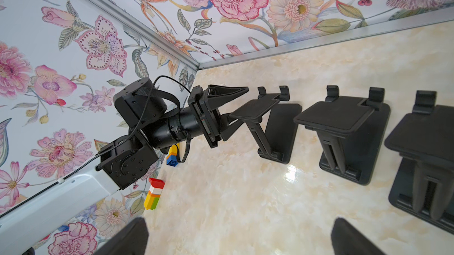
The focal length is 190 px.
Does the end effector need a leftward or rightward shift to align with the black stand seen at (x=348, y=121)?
right
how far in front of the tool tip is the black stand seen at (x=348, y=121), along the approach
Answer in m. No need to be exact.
0.12
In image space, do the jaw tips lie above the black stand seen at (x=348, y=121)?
no
